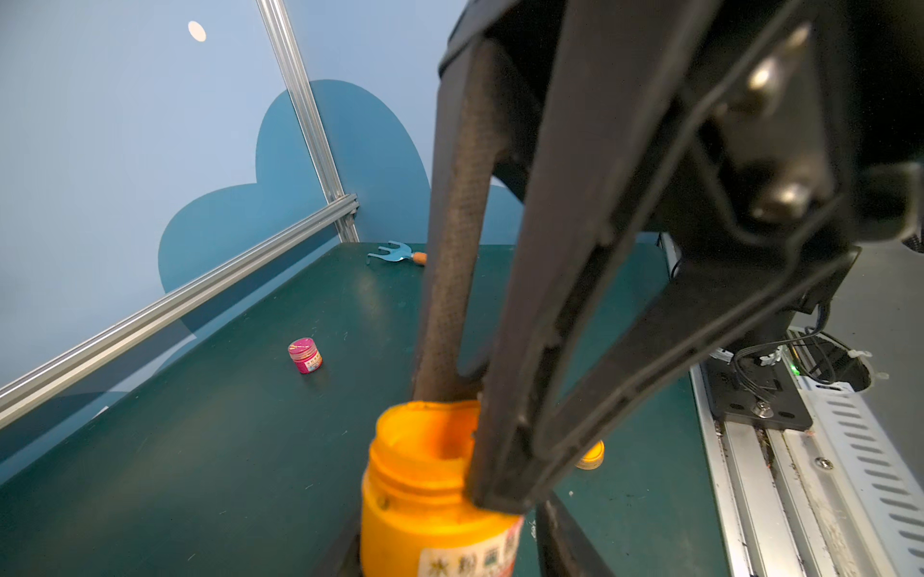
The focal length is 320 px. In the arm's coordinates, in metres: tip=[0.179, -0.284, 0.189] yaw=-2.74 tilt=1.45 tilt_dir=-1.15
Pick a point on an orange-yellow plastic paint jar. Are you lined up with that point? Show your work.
Orange-yellow plastic paint jar: at (428, 533)
Spot straight below the gripper: (456, 498)
Offset right in the image ≈ 0.000 m
Offset up in the image ≈ -0.022 m
Image right, in the arm's axes = (cos(yaw), sin(yaw)) = (cos(-2.74), sin(-2.74)) = (-0.920, -0.391)
Image up, in the arm's axes = (-sin(yaw), cos(yaw)) = (0.391, -0.920)
Move = offset right × image right + offset up × image up = 0.000 × (-0.920, -0.391) + (-0.022) × (0.391, -0.920) = (-0.009, 0.020) m
New position = tip + move = (0.179, -0.284) + (-0.009, 0.020) = (0.170, -0.264) m
Length of the move = √((-0.009)² + 0.020²) = 0.022 m
Lined up (within 0.02 m)? 0.022 ≥ 0.02, so no
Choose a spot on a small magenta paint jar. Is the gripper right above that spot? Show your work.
Small magenta paint jar: at (303, 349)
Spot straight below the gripper: (456, 498)
Offset right in the image ≈ -0.221 m
Offset up in the image ≈ 0.271 m
Image right, in the arm's axes = (cos(yaw), sin(yaw)) = (cos(-2.74), sin(-2.74)) = (-0.920, -0.391)
Image up, in the arm's axes = (-sin(yaw), cos(yaw)) = (0.391, -0.920)
Move = offset right × image right + offset up × image up = -0.221 × (-0.920, -0.391) + 0.271 × (0.391, -0.920) = (0.309, -0.163) m
New position = tip + move = (0.179, -0.284) + (0.309, -0.163) = (0.488, -0.447) m
Length of the move = √(0.309² + (-0.163)²) = 0.349 m
Lined up (within 0.02 m)? 0.349 ≥ 0.02, so no
